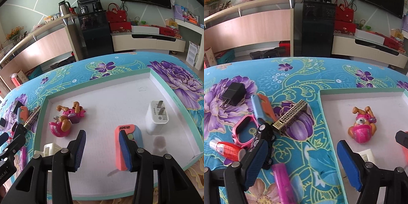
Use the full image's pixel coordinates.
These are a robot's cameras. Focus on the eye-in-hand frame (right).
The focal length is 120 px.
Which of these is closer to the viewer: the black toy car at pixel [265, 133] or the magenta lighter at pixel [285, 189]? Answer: the magenta lighter
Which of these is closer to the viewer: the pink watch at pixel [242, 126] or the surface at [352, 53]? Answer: the pink watch at pixel [242, 126]
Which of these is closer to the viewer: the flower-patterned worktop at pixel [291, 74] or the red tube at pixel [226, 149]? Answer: the red tube
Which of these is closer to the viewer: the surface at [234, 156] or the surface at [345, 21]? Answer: the surface at [234, 156]
